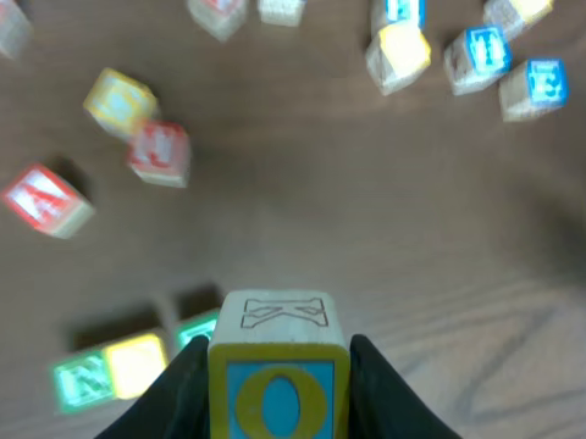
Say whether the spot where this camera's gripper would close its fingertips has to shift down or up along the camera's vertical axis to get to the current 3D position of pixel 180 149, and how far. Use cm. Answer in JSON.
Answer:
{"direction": "up", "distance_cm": 7.7}

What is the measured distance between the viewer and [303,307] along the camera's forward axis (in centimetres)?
9.7

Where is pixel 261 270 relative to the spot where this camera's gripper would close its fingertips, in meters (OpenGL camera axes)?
(-0.016, -0.001, -0.177)

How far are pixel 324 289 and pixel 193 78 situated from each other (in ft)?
0.580

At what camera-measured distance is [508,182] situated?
318 mm

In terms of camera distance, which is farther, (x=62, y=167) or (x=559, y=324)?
(x=559, y=324)

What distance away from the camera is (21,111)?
10.04 inches

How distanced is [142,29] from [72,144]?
9.7 cm

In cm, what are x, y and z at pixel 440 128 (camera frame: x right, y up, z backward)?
(11.3, 7.0, -31.3)

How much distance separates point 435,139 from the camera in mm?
311

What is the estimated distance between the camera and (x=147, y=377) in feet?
0.726

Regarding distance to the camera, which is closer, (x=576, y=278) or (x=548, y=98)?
(x=548, y=98)

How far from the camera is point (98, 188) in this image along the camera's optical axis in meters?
0.258

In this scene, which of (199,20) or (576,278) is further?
(576,278)

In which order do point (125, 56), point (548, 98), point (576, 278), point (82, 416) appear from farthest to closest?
point (576, 278), point (548, 98), point (125, 56), point (82, 416)

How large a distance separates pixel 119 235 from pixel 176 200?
0.044 meters

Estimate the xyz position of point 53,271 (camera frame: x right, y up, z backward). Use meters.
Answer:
(-0.155, -0.033, -0.246)

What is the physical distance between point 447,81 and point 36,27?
1.008 feet

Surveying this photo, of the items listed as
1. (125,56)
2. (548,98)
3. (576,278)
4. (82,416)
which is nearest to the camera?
(82,416)

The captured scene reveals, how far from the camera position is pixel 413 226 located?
298mm

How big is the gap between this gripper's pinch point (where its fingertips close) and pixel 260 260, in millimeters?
179

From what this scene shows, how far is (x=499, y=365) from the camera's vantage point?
295mm

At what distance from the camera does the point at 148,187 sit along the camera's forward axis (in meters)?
0.264

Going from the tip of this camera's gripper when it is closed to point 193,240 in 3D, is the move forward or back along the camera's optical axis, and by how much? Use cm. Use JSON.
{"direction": "forward", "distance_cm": 17.1}

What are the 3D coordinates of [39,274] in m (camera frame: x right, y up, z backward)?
(-0.163, -0.036, -0.244)

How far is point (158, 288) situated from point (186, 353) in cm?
18.8
